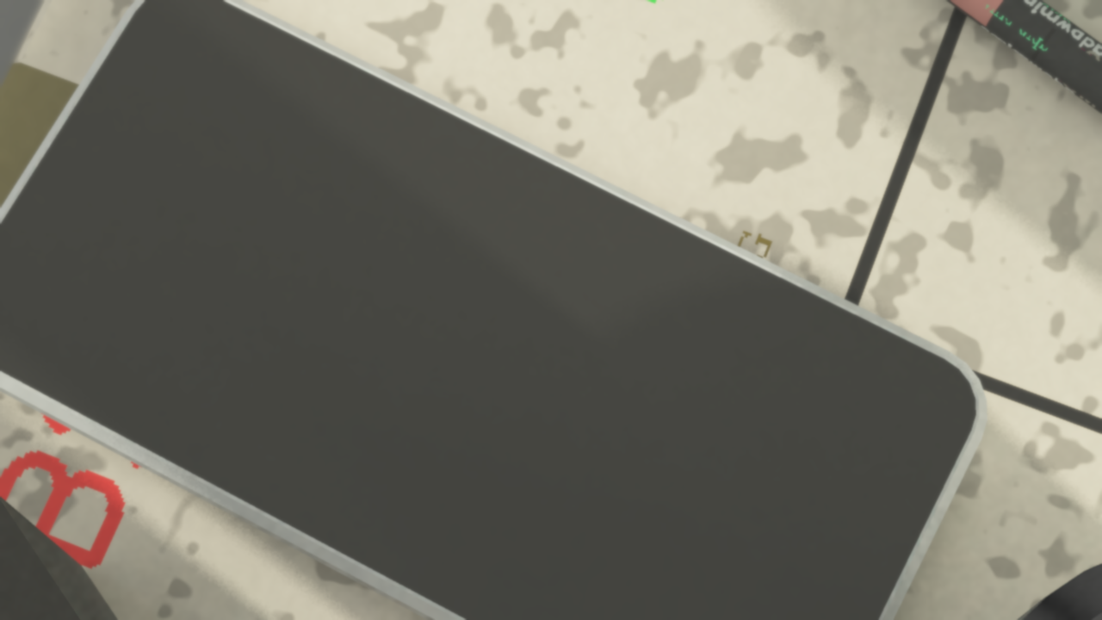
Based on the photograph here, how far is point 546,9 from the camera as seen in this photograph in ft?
1.21

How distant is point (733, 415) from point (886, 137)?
0.06m

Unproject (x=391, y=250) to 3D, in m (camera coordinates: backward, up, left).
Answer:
(-0.347, 0.009, 0.025)

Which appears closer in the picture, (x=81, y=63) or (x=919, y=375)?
(x=919, y=375)

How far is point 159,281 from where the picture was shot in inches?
13.61

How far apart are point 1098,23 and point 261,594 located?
0.538 ft

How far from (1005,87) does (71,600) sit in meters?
0.17

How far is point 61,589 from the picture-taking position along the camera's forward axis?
0.29 metres

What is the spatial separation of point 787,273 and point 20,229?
120mm

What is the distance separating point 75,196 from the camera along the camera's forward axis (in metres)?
0.35

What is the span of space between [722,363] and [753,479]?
1.9 centimetres

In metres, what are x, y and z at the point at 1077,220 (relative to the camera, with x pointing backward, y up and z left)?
(-0.356, 0.014, -0.084)

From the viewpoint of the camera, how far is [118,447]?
1.114ft

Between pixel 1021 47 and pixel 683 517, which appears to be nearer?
pixel 683 517

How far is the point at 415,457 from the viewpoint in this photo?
337 mm

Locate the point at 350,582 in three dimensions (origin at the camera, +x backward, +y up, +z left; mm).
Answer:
(-340, -42, 31)

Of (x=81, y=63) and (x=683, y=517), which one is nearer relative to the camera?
(x=683, y=517)

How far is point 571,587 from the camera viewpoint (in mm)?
331

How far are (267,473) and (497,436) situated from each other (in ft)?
0.12

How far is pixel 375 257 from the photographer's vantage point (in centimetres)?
34.7

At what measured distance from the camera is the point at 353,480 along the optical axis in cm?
33.6
